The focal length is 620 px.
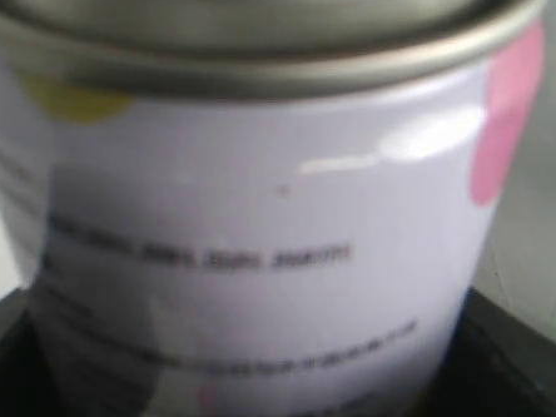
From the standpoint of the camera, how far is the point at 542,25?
26.57 inches

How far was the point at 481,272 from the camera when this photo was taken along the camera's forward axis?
0.876 metres

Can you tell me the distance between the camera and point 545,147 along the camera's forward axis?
74.3 centimetres

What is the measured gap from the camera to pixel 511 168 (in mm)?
775

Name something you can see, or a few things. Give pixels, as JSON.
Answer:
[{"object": "spray can", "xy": [237, 200]}]

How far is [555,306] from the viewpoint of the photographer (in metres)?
0.835

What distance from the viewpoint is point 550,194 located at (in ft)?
2.521

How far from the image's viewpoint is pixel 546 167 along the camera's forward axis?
0.753m
